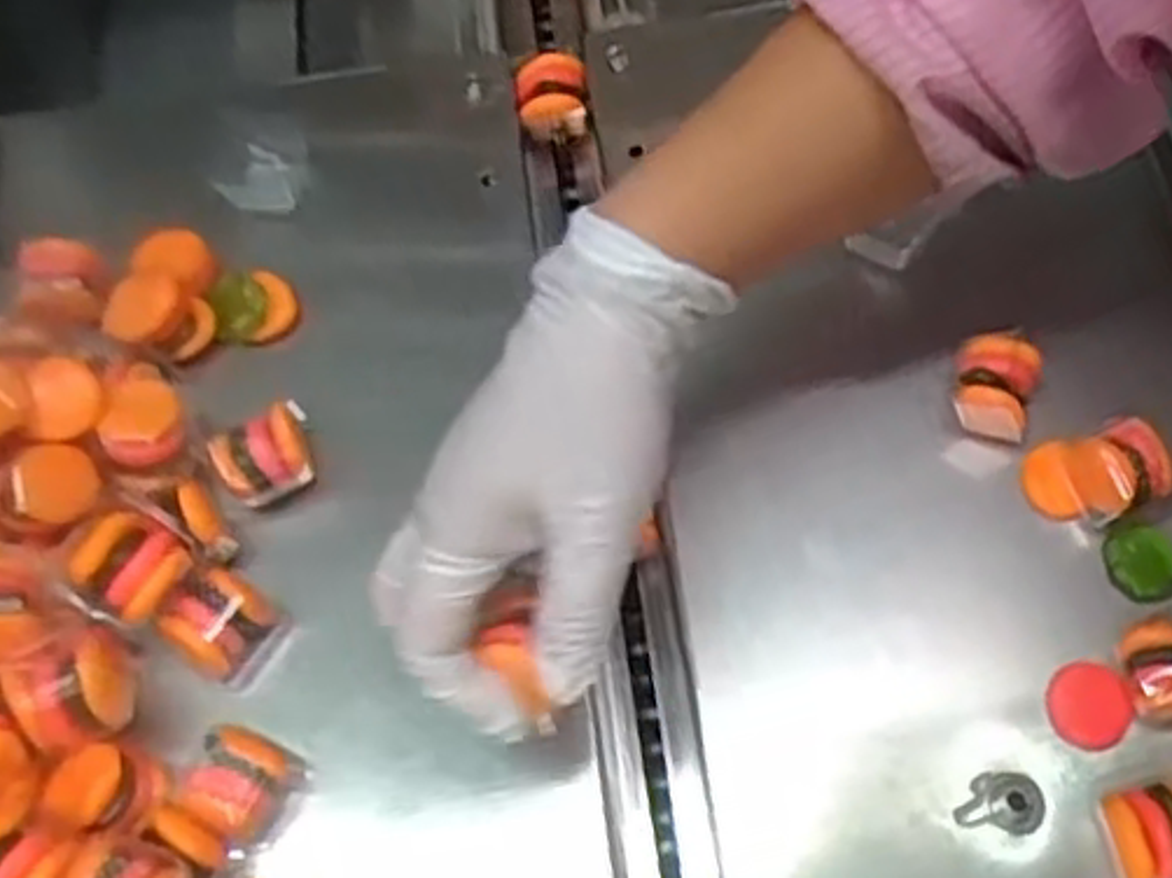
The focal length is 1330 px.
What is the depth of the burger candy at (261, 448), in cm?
49.1
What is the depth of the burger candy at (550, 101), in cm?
59.6
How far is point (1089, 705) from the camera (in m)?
0.460
